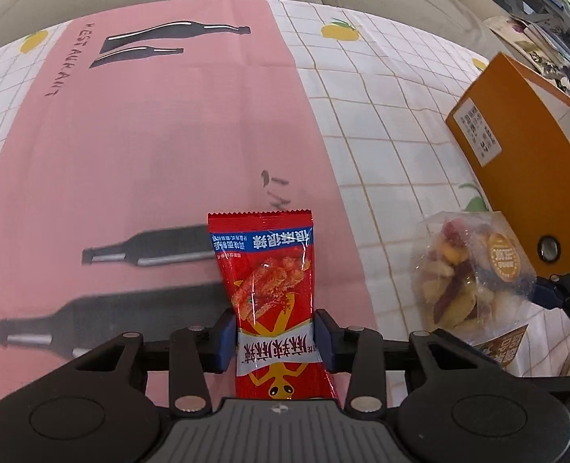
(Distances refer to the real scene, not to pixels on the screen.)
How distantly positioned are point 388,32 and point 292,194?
36.7 centimetres

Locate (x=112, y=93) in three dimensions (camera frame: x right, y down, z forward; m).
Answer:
(-0.152, -0.126, 0.214)

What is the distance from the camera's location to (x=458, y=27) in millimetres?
500

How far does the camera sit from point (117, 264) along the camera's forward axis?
16.1cm

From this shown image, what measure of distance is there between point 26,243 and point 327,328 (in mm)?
203

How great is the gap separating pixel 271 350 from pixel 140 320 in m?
0.078

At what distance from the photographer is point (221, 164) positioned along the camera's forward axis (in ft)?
0.667

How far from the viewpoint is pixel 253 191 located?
199 mm

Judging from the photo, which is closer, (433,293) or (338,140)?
(433,293)

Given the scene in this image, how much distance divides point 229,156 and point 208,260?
79 millimetres

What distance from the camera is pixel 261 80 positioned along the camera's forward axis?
0.819ft

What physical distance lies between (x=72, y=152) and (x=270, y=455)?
0.238 m

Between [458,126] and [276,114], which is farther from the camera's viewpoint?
[458,126]

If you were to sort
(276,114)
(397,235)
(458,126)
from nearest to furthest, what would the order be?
1. (397,235)
2. (276,114)
3. (458,126)

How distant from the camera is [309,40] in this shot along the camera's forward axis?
301 millimetres

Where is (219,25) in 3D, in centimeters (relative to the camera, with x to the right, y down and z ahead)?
(-7.5, -24.4, 28.4)

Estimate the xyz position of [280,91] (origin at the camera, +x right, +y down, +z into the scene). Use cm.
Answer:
(-0.4, -12.6, 24.8)

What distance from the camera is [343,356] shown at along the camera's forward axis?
0.327 feet

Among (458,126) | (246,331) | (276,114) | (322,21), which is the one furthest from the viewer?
(322,21)

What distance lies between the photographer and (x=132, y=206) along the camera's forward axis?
178 millimetres

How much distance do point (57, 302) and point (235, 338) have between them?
0.118 meters

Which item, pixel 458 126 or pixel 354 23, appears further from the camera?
pixel 354 23

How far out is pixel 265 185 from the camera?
20.4cm
